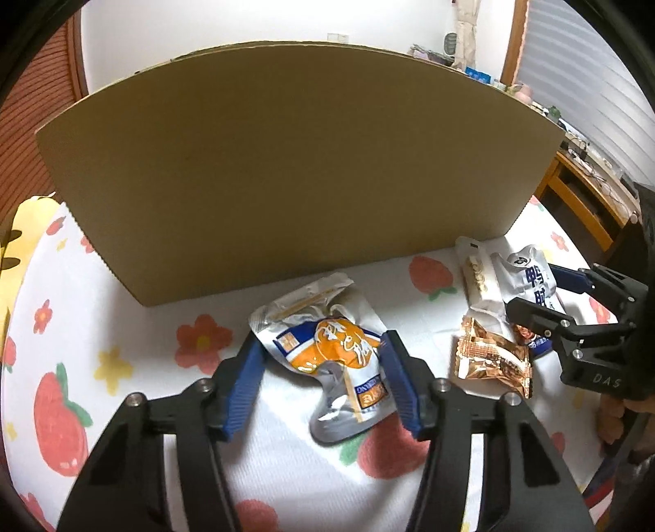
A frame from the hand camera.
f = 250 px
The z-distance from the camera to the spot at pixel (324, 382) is 10.4 centimetres.
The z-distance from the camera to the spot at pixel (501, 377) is 10.3 centimetres.
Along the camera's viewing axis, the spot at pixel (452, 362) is 12.3 centimetres out.
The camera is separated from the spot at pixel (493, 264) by 15.6 centimetres.
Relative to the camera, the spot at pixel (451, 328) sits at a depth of 13.7 centimetres.
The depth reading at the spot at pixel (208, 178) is 7.9 centimetres.
